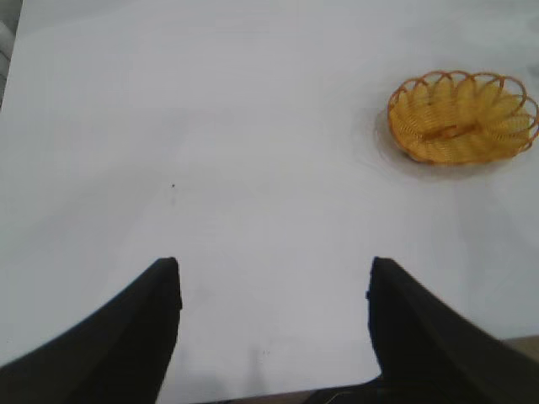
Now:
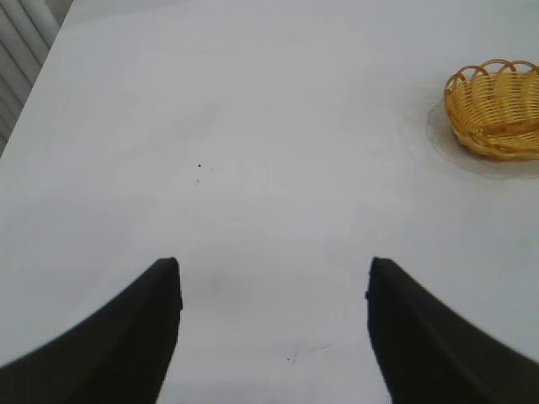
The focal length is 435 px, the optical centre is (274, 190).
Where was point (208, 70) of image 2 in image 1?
[171, 79]
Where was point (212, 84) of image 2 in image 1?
[176, 95]
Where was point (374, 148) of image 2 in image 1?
[328, 157]
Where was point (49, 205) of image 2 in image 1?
[43, 235]
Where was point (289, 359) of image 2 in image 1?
[264, 356]
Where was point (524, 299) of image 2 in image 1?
[447, 291]
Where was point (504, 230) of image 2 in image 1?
[435, 230]
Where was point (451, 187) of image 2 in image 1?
[394, 192]
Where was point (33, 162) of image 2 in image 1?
[20, 192]
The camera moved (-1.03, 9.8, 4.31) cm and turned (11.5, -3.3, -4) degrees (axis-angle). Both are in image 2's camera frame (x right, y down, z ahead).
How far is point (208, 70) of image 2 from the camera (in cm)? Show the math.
Same point in image 1: (171, 79)
Lens distortion: small
Without the rotation = (171, 79) rotated by (-11.5, 3.3, 4) degrees = (205, 164)
Shift in y = 164 − 70 = 94 px
Pixels from centre = 164 − 190 = -26 px
Depth = (focal length × move down − pixels from centre × move ahead) ÷ shift = (435 × 9.8 − (-26) × 4.31) ÷ 94 = (4263 − (-112.06)) ÷ 94 = 4375.06 ÷ 94 = 46.5 cm
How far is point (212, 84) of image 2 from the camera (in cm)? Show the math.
Same point in image 1: (176, 95)
Lens distortion: small
Without the rotation = (176, 95) rotated by (-11.5, 3.3, 4) degrees = (208, 179)
Shift in y = 179 − 84 = 95 px
Pixels from centre = 179 − 190 = -11 px
Depth = (focal length × move down − pixels from centre × move ahead) ÷ shift = (435 × 9.8 − (-11) × 4.31) ÷ 95 = (4263 − (-47.41)) ÷ 95 = 4310.41 ÷ 95 = 45.4 cm
